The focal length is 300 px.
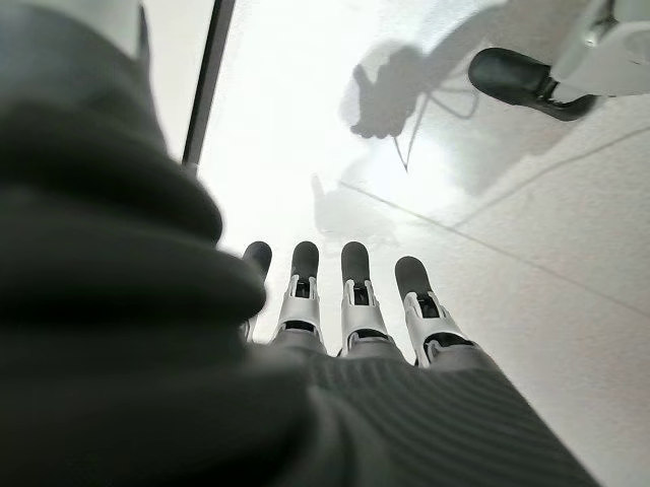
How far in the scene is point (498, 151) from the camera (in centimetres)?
50.6

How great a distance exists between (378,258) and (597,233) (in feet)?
1.153

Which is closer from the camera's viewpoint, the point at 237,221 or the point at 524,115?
the point at 524,115

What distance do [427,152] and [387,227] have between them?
0.502 ft

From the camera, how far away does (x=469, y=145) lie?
519mm

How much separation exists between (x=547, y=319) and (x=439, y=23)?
545mm

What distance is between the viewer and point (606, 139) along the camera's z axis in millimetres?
450

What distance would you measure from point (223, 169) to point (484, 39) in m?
0.515

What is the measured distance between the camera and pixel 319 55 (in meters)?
0.557

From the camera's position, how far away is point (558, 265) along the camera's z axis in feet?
1.692

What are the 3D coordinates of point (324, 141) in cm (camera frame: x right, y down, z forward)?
(4.9, -20.5, 59.4)

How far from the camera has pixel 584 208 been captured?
482 mm

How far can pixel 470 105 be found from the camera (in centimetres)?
50.4

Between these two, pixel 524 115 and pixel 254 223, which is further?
pixel 254 223

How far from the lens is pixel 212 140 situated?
63.1cm

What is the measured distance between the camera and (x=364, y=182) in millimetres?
591

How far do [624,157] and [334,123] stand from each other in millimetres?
458

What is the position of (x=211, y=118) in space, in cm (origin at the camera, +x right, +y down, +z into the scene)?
(-18.1, -26.3, 62.1)

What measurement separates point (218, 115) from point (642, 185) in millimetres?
731

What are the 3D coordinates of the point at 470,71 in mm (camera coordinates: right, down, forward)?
(279, -285, 492)
